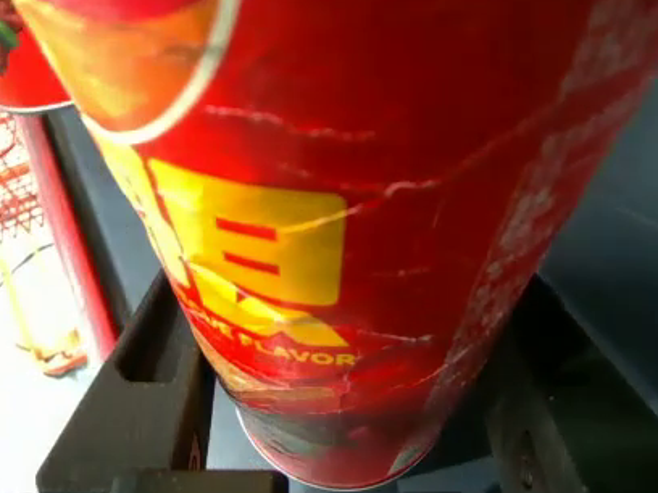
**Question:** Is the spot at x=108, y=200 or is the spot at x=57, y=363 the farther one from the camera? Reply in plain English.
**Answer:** The spot at x=57, y=363 is further.

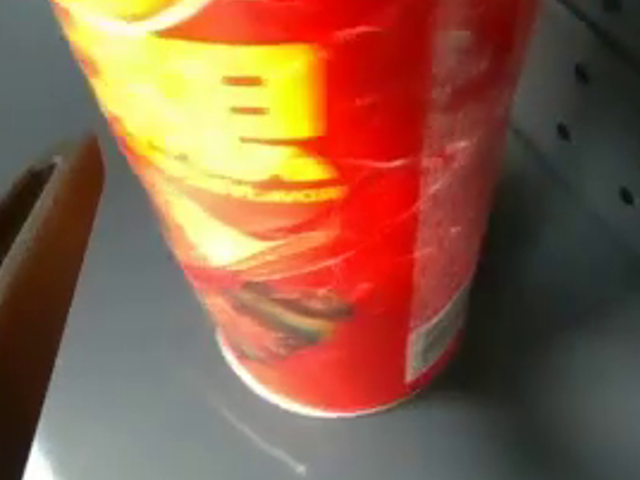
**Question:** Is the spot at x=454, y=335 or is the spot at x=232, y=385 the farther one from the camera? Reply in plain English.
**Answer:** The spot at x=232, y=385 is further.

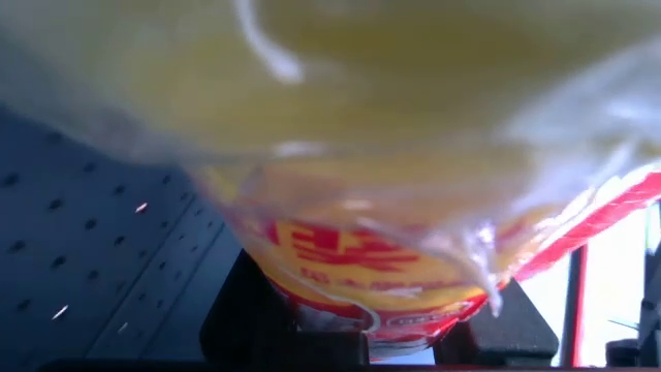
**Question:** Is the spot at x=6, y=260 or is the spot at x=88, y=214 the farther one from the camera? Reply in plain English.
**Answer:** The spot at x=88, y=214 is further.

